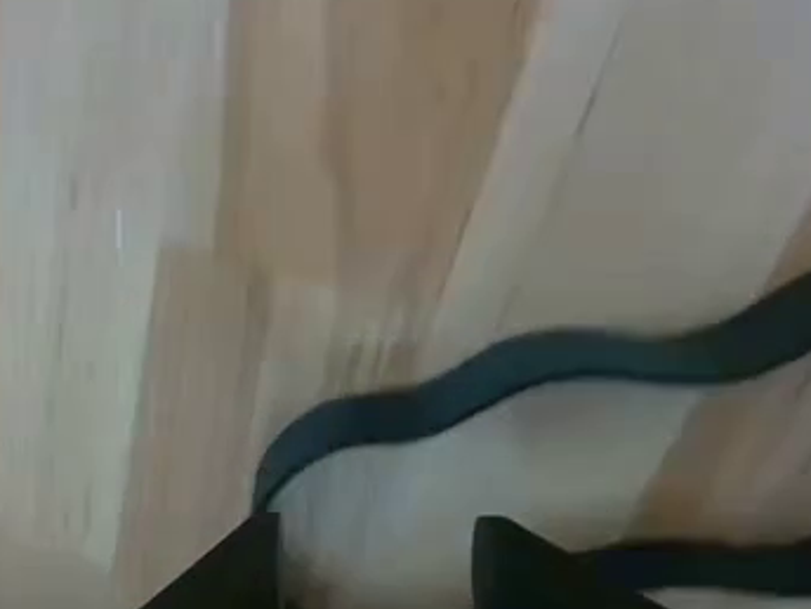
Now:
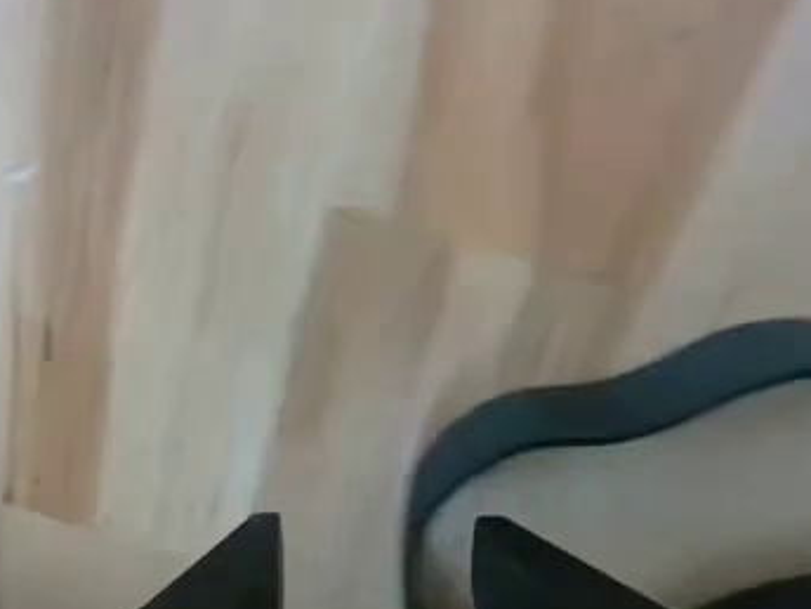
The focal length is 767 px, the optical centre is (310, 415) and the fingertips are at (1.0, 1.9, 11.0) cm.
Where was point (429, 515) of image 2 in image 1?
[272, 507]
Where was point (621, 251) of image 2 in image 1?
[411, 275]
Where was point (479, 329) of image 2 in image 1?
[299, 347]
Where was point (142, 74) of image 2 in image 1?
out of view
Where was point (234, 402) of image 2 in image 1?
[95, 415]
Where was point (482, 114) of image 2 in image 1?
[281, 163]
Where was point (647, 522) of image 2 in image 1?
[457, 506]
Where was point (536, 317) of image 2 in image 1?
[346, 336]
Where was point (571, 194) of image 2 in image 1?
[364, 230]
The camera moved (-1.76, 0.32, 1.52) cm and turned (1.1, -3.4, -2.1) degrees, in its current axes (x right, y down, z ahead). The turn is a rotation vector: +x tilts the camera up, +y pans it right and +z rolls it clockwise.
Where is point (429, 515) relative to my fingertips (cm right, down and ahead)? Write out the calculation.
Same point in image 1: (272, 507)
Lens distortion: small
Corrected for the turn = (272, 507) rotated by (-1.1, 3.4, 2.1) degrees = (314, 521)
Shift in x = 314 - 429 = -115 px
Pixels from centre = 314 - 310 = 4 px
Depth = (focal length · move right - pixels from centre · move ahead) / shift = (767 · (-1.76) - 4 · 1.52) / (-115) = (-1349.92 - 6.08) / (-115) = -1356 / (-115) = 11.8 cm
Right of the camera = (x - centre x) · depth / focal length = (429 - 310) · 11.8 / 767 = 1.8 cm
Down from the camera = (y - centre y) · depth / focal length = (515 - 415) · 11.8 / 767 = 1.5 cm
From the fingertips = (right, down, depth) - fingertips = (1.8, 1.5, 11.8) - (1.0, 1.9, 11.0) = (0.8, -0.4, 0.8) cm
Between the fingers? maybe
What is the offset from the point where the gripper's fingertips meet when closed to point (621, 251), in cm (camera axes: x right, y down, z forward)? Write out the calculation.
Same point in image 1: (411, 275)
Lens distortion: small
Corrected for the turn = (411, 275) rotated by (-1.1, 3.4, 2.1) degrees = (462, 294)
Shift in x = 462 - 621 = -159 px
Pixels from centre = 462 - 310 = 152 px
Depth = (focal length · move right - pixels from centre · move ahead) / shift = (767 · (-1.76) - 152 · 1.52) / (-159) = (-1349.92 - 231.04) / (-159) = -1580.96 / (-159) = 9.9 cm
Right of the camera = (x - centre x) · depth / focal length = (621 - 310) · 9.9 / 767 = 4.0 cm
Down from the camera = (y - centre y) · depth / focal length = (251 - 415) · 9.9 / 767 = -2.1 cm
From the fingertips = (right, down, depth) - fingertips = (4.0, -2.1, 9.9) - (1.0, 1.9, 11.0) = (3.0, -4.0, -1.1) cm
Between the fingers? no
